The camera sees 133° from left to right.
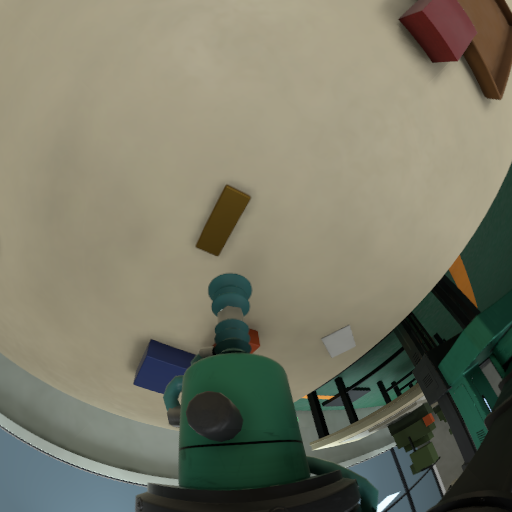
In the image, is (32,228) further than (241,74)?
Yes

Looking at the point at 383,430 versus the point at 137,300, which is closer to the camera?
the point at 137,300

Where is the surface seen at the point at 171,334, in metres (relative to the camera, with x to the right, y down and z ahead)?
(-0.129, 0.119, 0.305)

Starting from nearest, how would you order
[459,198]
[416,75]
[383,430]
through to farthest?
[416,75]
[459,198]
[383,430]

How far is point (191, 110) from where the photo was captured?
0.164 metres

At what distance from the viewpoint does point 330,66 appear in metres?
0.151

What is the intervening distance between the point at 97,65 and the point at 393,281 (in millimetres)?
480

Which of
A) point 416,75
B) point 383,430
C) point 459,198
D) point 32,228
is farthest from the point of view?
point 383,430

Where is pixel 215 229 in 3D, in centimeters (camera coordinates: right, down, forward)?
(-4.1, -2.7, 22.0)

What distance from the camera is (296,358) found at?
377mm

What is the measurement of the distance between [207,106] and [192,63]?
4.7cm

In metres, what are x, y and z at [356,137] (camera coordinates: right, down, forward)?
(0.105, -0.124, 0.192)

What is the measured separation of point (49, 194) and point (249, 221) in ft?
0.811

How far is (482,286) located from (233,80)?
3.585 meters

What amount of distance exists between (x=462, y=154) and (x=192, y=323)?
0.482m

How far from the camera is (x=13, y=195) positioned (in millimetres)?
157

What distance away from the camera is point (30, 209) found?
0.572 ft

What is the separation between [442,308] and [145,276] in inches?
110.15

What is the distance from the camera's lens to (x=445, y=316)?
6.385 ft

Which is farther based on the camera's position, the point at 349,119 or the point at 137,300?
the point at 137,300

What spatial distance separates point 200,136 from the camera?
178 millimetres

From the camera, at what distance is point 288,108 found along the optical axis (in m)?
0.173

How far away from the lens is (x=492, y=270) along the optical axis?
1732 millimetres
